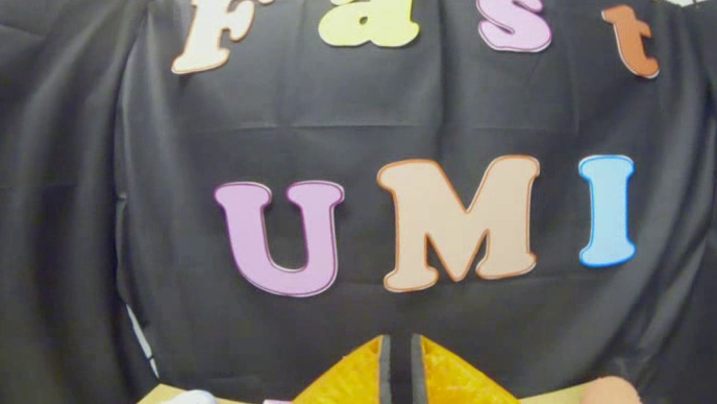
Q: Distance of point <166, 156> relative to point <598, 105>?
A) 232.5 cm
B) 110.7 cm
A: B) 110.7 cm
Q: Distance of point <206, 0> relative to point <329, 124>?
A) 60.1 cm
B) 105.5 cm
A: A) 60.1 cm
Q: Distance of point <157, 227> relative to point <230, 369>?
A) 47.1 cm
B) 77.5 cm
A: A) 47.1 cm
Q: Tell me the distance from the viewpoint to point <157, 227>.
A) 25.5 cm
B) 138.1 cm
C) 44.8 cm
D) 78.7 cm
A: D) 78.7 cm
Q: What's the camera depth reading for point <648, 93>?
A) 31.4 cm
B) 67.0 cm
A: B) 67.0 cm
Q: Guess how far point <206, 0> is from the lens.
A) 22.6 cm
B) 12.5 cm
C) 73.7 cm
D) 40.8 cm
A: C) 73.7 cm
